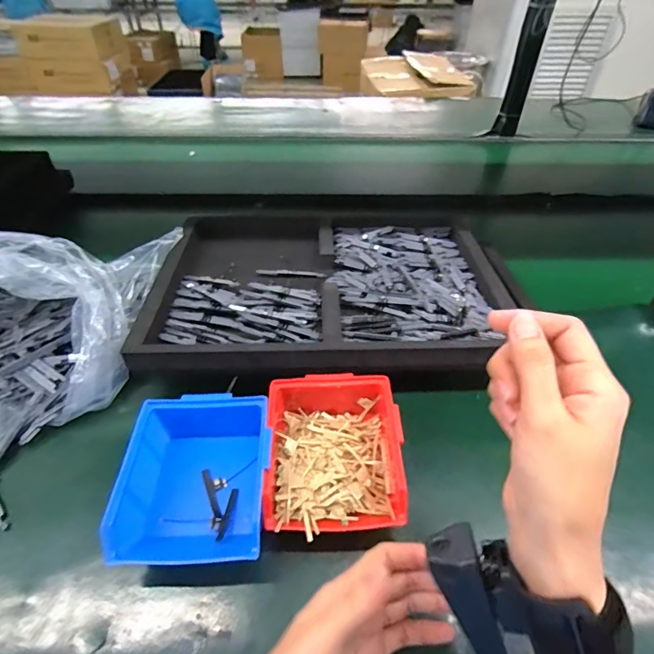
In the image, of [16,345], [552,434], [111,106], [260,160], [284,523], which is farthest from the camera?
[111,106]

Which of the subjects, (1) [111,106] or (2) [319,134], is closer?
(2) [319,134]

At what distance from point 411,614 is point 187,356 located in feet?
0.991

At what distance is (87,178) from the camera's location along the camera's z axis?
0.842m

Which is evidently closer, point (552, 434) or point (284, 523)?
point (552, 434)

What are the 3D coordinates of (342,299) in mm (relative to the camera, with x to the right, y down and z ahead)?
(19, -35, 501)

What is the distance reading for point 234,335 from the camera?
0.462m

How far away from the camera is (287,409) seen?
46.0 centimetres

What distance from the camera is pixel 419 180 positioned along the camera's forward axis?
1110 millimetres

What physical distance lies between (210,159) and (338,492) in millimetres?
876

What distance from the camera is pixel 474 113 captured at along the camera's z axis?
121.9cm

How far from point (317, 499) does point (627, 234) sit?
794 millimetres

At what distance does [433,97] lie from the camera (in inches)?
53.13

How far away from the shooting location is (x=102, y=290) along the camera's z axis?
1.477ft

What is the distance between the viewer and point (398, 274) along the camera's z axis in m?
0.534

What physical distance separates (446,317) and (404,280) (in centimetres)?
7.5

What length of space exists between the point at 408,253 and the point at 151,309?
0.345 metres

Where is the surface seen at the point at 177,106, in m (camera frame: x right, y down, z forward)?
(-0.471, -0.699, 1.263)

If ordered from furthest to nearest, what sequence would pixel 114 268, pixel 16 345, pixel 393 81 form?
pixel 393 81 → pixel 114 268 → pixel 16 345

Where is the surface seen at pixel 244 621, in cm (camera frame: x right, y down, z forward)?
(-6.6, 23.6, 34.4)

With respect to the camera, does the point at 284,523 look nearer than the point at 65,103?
Yes

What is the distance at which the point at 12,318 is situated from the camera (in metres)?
0.474
